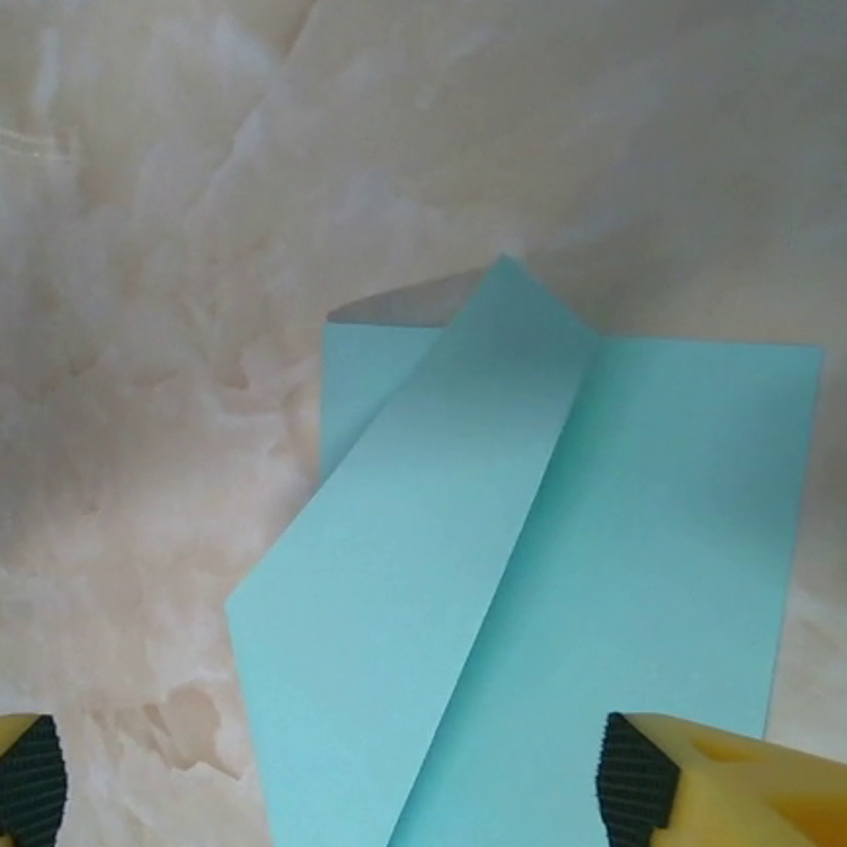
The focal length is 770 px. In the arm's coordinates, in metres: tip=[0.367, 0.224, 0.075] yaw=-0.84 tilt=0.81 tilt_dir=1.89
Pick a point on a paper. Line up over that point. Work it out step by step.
Paper: pixel (356, 619)
Where the gripper would land: (578, 614)
Gap right in the image ≈ -0.041 m
Gap up in the image ≈ -0.008 m
Image right, in the arm's axes = (cos(yaw), sin(yaw)) = (cos(-0.84), sin(-0.84)) = (0.667, -0.745)
Image up, in the arm's axes = (-sin(yaw), cos(yaw)) = (0.745, 0.667)
Move = gap right * image right + gap up * image up = -0.041 * (0.667, -0.745) + (-0.008) * (0.745, 0.667) = (-0.033, 0.025) m
New position = tip + move = (0.367, 0.224) + (-0.033, 0.025) = (0.334, 0.249) m
Distance to move = sqrt((-0.033)^2 + 0.025^2) = 0.041 m
Already lined up (within 0.02 m)? 0.041 >= 0.02, so no
